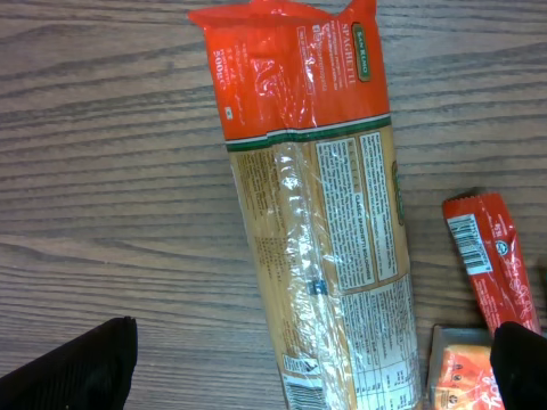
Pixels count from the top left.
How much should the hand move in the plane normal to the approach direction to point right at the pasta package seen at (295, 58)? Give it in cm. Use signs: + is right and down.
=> -1.0, -6.2
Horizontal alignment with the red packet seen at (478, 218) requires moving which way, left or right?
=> right
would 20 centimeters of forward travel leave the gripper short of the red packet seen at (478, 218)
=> no
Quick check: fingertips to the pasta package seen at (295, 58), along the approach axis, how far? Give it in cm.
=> 9.7
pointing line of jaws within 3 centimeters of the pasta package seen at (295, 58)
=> no
